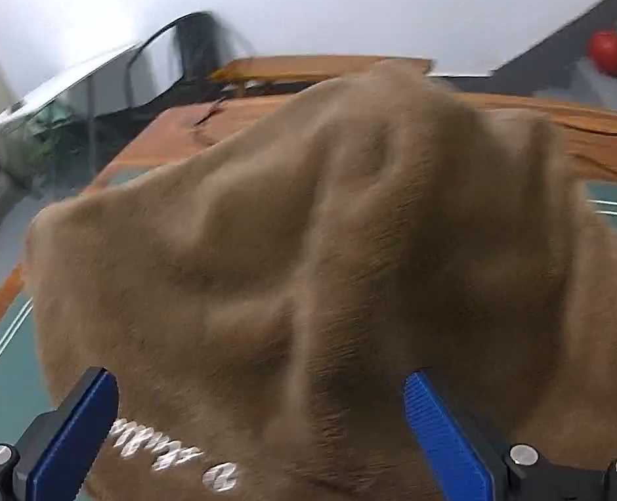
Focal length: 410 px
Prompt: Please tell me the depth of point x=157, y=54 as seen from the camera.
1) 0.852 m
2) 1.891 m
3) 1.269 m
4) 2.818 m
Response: 2) 1.891 m

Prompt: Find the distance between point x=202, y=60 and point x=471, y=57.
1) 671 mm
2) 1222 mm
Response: 2) 1222 mm

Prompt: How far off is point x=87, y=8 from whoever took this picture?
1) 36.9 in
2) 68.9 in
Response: 2) 68.9 in

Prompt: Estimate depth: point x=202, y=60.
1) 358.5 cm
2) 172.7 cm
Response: 2) 172.7 cm

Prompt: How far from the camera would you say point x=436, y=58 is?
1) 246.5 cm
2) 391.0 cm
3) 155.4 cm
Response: 3) 155.4 cm

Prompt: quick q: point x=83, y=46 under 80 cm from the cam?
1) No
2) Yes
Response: 1) No

